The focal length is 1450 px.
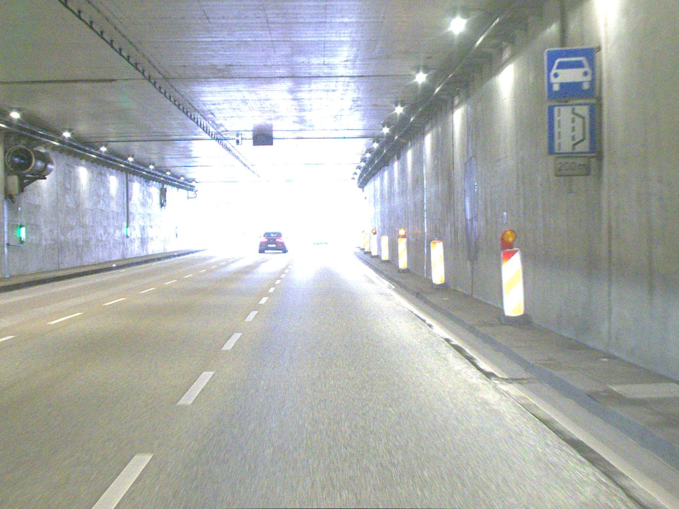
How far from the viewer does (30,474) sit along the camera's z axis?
939 cm

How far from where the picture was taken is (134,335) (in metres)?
21.8

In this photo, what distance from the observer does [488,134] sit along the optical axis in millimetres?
29561

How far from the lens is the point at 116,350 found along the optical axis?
62.3 feet

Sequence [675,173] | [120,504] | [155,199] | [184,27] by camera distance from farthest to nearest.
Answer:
[155,199] > [184,27] > [675,173] > [120,504]

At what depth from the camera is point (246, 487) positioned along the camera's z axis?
29.1 feet

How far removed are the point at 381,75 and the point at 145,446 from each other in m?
24.2

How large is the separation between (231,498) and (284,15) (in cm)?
1650

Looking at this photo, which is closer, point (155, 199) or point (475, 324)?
point (475, 324)

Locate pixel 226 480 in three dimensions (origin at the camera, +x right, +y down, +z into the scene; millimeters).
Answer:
(-708, 1412, 9128)

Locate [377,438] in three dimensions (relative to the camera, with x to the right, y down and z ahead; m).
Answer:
(0.29, 1.40, 11.10)

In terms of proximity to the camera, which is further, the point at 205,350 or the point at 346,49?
the point at 346,49

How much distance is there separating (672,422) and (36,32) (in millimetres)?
17596

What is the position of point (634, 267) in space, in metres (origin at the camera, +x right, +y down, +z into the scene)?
(3.13, 0.14, 15.44)

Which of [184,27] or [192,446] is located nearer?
[192,446]

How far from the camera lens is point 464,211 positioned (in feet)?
115

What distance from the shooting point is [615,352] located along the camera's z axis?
1656cm

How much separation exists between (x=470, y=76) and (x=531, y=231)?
700 cm

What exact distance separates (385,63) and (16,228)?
1576cm

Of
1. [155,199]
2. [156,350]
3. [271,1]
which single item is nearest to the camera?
[156,350]

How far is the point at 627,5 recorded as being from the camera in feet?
51.6

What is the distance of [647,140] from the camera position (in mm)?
14881

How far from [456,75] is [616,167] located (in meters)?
18.3
